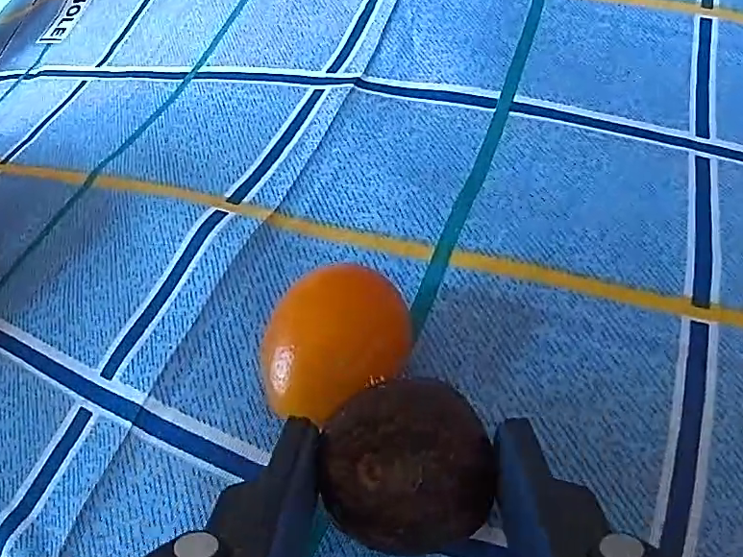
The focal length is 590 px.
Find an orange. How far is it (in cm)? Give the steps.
Position in the image: (338, 333)
Opposite edges: (262, 384), (399, 293)
Apparent size = sqrt((399 - 262)**2 + (384 - 293)**2) = 164 px
Real size ~ 3.8 cm
Distance = focal length * real size / apparent size = 590 * 3.8 / 164 = 13.7 cm
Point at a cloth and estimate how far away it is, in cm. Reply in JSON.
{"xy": [718, 207], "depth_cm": 17.5}
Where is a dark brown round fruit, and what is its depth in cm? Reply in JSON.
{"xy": [408, 459], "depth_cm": 10.9}
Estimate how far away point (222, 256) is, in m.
0.179
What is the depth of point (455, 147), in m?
0.207
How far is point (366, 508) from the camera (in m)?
0.108
